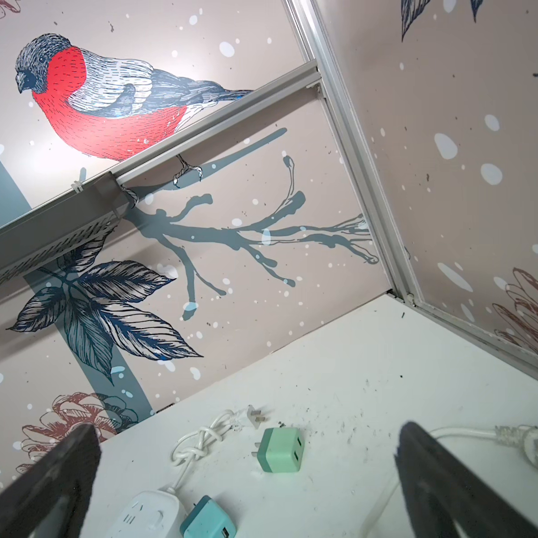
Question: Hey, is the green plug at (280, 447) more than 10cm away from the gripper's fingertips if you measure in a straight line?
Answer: Yes

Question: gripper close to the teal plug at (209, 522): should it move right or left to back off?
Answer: Right

